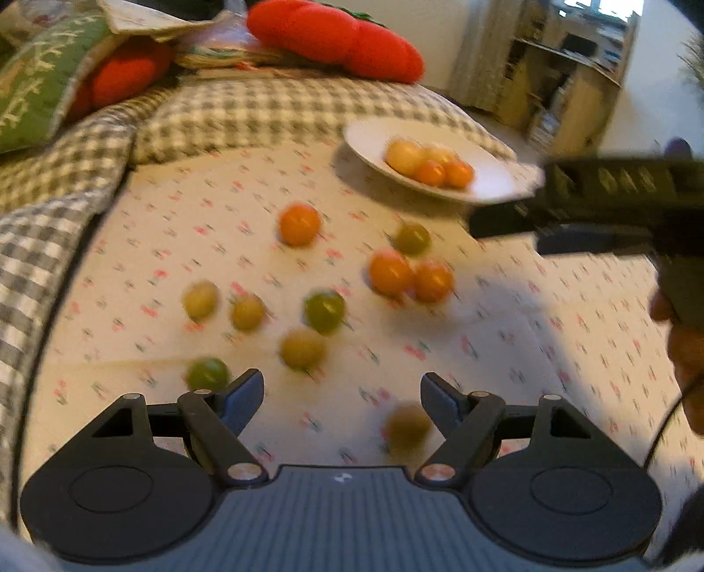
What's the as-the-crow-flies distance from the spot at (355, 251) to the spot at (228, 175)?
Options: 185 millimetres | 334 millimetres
185 millimetres

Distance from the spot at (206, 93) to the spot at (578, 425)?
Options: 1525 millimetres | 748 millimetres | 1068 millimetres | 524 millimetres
524 millimetres

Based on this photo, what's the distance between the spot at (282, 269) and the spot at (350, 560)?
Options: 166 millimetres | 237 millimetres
237 millimetres

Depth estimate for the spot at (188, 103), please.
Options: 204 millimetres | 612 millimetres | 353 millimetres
353 millimetres

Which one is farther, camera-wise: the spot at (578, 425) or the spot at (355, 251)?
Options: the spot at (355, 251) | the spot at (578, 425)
the spot at (355, 251)

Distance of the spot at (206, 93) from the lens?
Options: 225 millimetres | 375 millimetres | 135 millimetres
375 millimetres

